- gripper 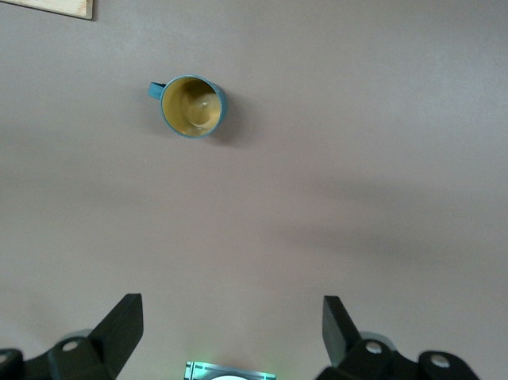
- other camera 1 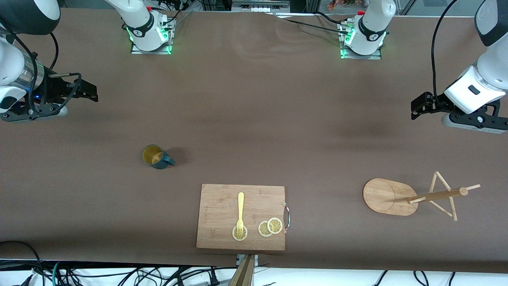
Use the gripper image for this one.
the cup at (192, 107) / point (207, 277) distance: 0.318 meters
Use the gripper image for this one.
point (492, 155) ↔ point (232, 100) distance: 0.442 meters
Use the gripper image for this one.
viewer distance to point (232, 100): 0.490 meters
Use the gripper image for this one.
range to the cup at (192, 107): 0.493 meters
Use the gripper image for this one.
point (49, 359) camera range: 0.100 meters
